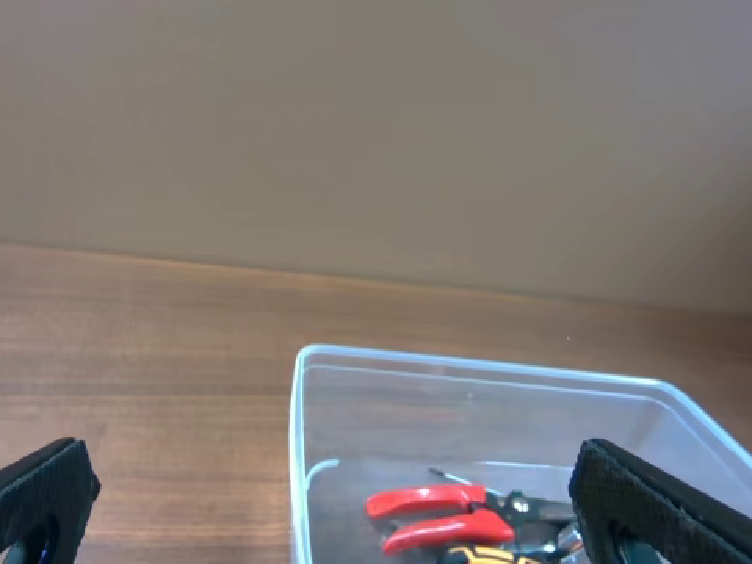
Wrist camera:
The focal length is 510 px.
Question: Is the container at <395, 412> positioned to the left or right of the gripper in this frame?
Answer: right

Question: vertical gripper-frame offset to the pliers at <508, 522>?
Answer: down by 9.2 in

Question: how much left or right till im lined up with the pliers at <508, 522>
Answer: right by 4.7 in

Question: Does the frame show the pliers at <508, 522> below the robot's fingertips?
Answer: yes

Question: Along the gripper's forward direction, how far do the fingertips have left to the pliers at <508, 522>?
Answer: ~6.8 in

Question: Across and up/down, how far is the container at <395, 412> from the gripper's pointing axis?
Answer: right by 1.8 in; down by 7.6 in

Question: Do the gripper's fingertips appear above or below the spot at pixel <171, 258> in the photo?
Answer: below

